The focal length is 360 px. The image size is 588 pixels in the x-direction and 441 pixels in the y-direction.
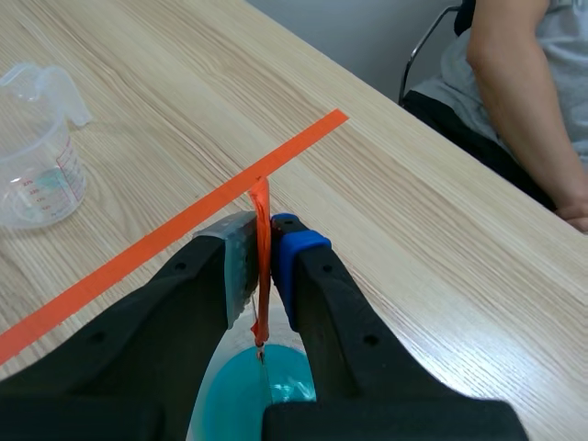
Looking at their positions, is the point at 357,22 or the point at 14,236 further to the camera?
the point at 357,22

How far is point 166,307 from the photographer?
73 millimetres

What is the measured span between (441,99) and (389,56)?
1.120ft

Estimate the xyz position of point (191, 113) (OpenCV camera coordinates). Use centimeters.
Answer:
(-11.6, -11.3, 38.5)

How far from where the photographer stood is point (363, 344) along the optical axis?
6.5 cm

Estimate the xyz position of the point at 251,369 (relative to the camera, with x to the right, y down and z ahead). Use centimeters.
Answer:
(-3.2, 10.0, 23.7)

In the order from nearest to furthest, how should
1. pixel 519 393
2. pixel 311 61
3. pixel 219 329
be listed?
1. pixel 219 329
2. pixel 519 393
3. pixel 311 61

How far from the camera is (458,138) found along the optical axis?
1.943 ft

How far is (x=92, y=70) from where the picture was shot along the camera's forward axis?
403mm

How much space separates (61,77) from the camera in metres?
0.29

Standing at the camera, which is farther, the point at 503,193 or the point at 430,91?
the point at 430,91

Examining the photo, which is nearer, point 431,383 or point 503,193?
point 431,383

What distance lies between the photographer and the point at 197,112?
38.7 centimetres

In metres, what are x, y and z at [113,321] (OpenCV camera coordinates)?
(-0.035, 0.019, 0.067)

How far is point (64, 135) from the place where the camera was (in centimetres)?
26.5

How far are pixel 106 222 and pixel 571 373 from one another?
1.333 feet

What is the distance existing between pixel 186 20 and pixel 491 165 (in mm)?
503

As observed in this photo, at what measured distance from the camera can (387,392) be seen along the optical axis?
2.17 inches

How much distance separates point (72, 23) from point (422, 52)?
2.299 ft

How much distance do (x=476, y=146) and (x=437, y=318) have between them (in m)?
0.39

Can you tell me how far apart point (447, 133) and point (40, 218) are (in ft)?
1.90

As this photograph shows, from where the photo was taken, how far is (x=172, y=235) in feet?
1.02

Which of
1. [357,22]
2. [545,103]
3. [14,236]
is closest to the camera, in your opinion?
[14,236]
